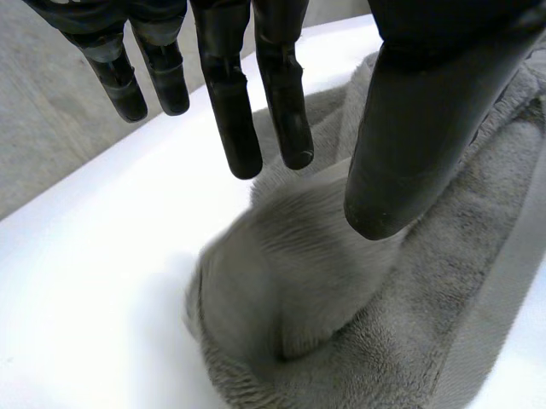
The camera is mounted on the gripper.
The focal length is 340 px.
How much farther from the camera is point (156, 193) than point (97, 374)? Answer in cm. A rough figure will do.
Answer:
~19cm
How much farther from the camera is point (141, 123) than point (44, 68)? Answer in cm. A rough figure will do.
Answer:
~14cm
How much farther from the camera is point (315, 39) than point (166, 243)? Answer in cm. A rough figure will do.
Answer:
~48cm
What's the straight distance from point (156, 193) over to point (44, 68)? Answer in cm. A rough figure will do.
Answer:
~34cm
